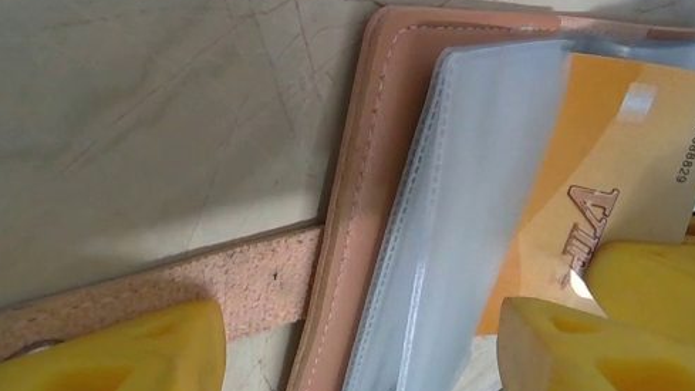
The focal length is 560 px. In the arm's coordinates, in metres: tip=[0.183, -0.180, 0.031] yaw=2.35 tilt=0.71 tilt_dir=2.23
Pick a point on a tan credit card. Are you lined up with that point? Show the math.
Tan credit card: pixel (638, 130)
Where the gripper would land if lowered straight down: (296, 269)
Offset right in the image ≈ 0.091 m
Offset up in the image ≈ 0.003 m
Image right, in the arm's axes = (cos(yaw), sin(yaw)) = (cos(2.35), sin(2.35)) = (-0.703, 0.711)
Image up, in the arm's axes = (-sin(yaw), cos(yaw)) = (-0.711, -0.703)
Move = offset right × image right + offset up × image up = 0.091 × (-0.703, 0.711) + 0.003 × (-0.711, -0.703) = (-0.066, 0.063) m
Target = tip + move = (0.183, -0.180) + (-0.066, 0.063) = (0.117, -0.117) m
Length of the move = √((-0.066)² + 0.063²) = 0.091 m
Lined up (within 0.02 m)? 0.091 ≥ 0.02, so no
